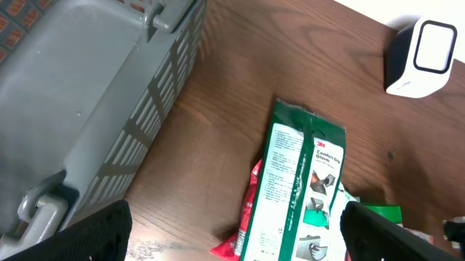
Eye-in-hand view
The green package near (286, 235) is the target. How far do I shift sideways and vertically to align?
2.9 inches right and 8.1 inches down
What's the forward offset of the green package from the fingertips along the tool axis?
Approximately 6.4 inches
